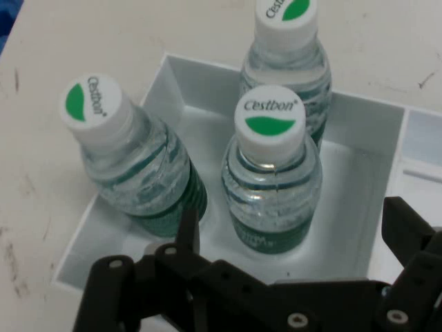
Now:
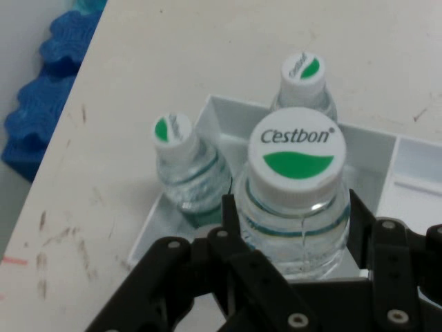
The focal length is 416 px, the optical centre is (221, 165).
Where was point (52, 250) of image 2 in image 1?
out of view
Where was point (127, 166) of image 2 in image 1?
[67, 147]
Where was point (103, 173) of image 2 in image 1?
[37, 157]
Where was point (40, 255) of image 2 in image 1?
out of view
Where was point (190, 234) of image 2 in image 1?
[144, 235]
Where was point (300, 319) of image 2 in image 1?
on the gripper
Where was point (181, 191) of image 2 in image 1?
[116, 190]
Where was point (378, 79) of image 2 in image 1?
[376, 37]
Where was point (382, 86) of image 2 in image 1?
[382, 44]
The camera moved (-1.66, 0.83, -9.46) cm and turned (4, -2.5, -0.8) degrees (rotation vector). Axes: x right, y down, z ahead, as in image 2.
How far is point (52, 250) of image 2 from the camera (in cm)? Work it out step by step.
In image 1: out of view, so can't triangulate
Depth ≈ 47.2 cm
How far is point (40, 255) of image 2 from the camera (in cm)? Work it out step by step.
In image 1: out of view, so can't triangulate
Depth ≈ 47.2 cm
